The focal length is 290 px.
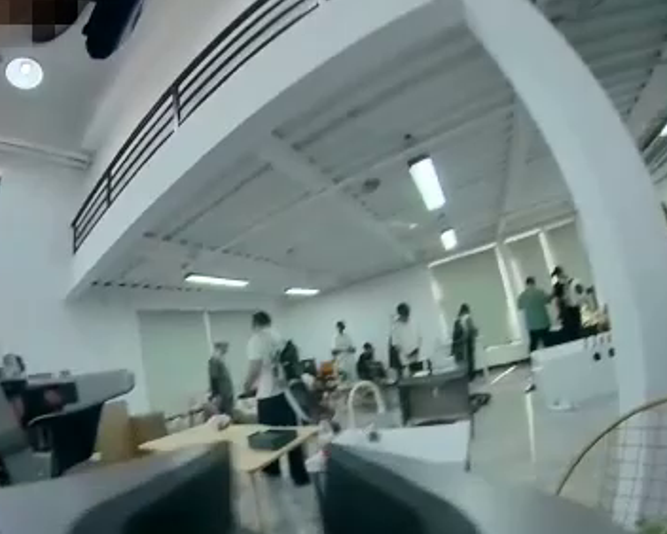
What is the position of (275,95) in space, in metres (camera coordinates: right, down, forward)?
(-0.287, -0.963, 1.477)

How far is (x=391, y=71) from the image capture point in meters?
1.794

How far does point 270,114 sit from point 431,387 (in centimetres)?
318.2

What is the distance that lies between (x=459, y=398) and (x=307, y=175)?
113.20 inches

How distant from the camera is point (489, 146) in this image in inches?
116.30

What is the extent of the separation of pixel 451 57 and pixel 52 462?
252.2cm

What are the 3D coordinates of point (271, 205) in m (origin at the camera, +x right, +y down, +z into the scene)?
(-0.655, -0.682, 3.067)

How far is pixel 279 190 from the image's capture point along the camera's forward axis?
2.844 meters

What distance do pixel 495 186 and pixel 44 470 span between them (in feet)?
15.708

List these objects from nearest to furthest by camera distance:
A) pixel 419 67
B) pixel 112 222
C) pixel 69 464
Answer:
pixel 69 464, pixel 419 67, pixel 112 222

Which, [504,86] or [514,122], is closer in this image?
[504,86]

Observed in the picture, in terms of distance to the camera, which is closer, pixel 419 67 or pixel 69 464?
pixel 69 464

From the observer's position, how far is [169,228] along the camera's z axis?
285.0cm

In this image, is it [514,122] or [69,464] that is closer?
[69,464]

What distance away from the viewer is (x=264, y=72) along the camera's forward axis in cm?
154.4

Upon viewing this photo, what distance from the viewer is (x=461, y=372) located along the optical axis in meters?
3.023

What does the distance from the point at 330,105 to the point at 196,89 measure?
3.987 feet

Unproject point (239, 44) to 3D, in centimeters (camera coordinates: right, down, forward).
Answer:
(-68.4, -187.5, 201.6)

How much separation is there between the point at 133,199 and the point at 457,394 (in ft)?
12.835

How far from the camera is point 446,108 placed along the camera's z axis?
2280 millimetres

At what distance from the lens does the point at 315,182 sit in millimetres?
2604

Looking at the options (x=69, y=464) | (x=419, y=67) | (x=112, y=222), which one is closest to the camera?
(x=69, y=464)

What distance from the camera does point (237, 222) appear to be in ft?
10.544
